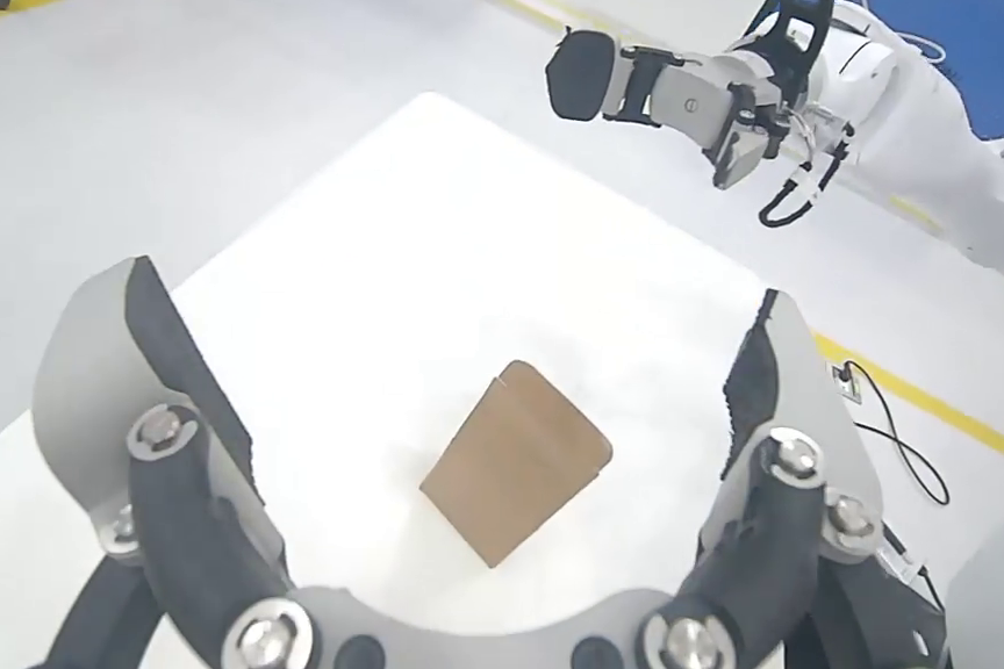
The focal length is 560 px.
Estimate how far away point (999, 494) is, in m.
1.601
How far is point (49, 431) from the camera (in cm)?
7.9
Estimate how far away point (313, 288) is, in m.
0.523
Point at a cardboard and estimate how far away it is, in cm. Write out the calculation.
Pixel: (525, 447)
Endpoints: (467, 417), (555, 511)
Apparent size = √((555 − 467)² + (511 − 417)²) = 129 px
Actual size ≈ 7.9 cm
Depth = focal length × actual size / apparent size = 560 × 7.9 / 129 = 34.3 cm
